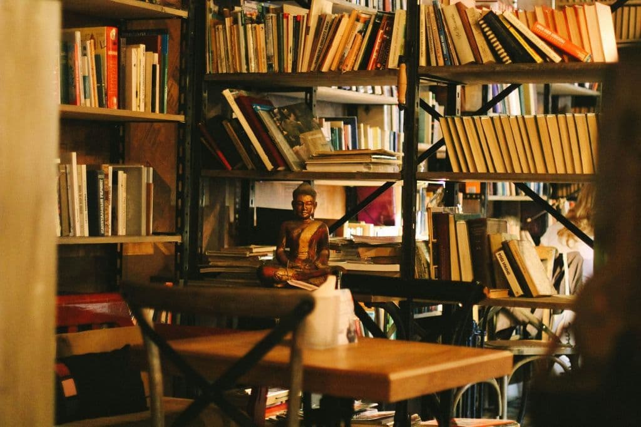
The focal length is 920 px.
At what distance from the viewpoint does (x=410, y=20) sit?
10.8ft

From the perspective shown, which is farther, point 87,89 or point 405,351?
point 87,89

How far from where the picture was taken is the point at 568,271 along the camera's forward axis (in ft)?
17.5

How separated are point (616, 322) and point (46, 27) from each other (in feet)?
3.24

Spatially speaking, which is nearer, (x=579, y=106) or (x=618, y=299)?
(x=618, y=299)

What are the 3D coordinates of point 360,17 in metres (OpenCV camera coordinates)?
(0.15, -0.73, 3.43)

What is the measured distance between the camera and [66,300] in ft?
10.1

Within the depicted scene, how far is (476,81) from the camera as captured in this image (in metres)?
3.43

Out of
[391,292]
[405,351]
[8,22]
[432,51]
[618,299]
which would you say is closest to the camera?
[618,299]

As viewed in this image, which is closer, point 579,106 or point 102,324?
point 102,324

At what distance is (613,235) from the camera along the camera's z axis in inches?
44.7

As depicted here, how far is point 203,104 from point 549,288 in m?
1.52

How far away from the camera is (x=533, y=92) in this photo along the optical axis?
212 inches

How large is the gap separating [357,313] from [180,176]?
1150mm

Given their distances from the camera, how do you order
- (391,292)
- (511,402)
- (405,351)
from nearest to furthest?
(405,351)
(391,292)
(511,402)

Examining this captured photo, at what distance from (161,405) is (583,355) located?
1.11m

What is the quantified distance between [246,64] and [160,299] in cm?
192

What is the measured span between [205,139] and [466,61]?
3.54 feet

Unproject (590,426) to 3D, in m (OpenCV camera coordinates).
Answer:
(0.34, 0.27, 1.15)

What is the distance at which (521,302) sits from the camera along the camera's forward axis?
315cm

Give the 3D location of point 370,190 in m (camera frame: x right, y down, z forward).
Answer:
(0.25, -0.12, 4.60)

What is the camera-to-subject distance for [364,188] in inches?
182

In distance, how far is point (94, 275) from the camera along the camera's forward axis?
11.7 feet
